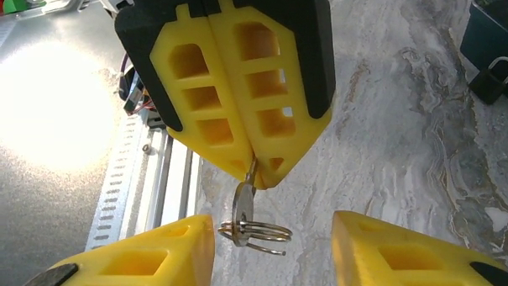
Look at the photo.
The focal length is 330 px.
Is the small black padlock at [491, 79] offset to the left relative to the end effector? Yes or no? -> No.
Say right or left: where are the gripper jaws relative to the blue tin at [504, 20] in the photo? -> Left.
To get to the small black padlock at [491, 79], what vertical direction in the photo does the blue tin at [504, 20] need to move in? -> Down.
